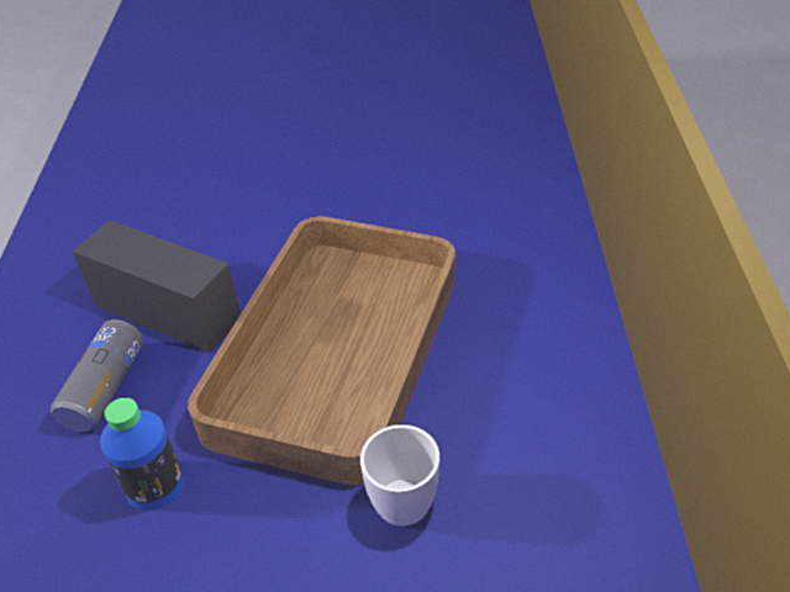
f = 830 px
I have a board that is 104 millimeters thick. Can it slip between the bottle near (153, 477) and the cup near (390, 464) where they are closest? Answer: Yes
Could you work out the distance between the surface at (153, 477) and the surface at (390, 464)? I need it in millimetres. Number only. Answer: 242
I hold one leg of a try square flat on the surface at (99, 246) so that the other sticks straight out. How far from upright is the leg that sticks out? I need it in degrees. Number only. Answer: 0
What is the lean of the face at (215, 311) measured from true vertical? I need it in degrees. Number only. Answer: 0
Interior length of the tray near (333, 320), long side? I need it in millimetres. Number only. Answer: 342
